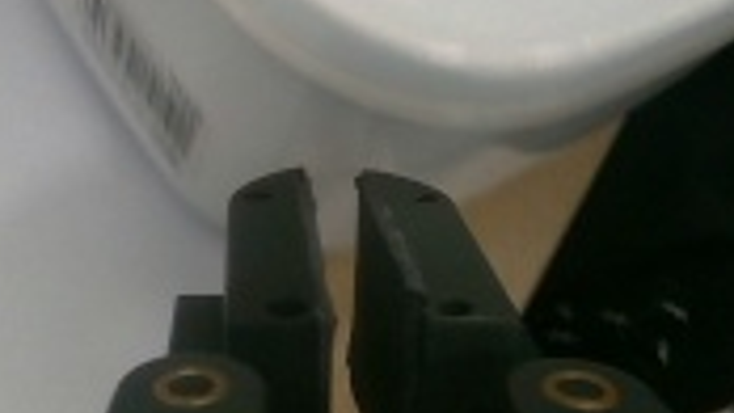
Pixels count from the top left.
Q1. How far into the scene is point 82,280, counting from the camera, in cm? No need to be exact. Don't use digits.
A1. thirteen centimetres

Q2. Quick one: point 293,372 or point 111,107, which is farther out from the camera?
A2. point 111,107

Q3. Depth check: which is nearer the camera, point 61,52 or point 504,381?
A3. point 504,381

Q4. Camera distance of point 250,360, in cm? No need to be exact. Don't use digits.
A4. eight centimetres

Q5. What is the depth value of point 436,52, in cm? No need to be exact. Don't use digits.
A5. nine centimetres

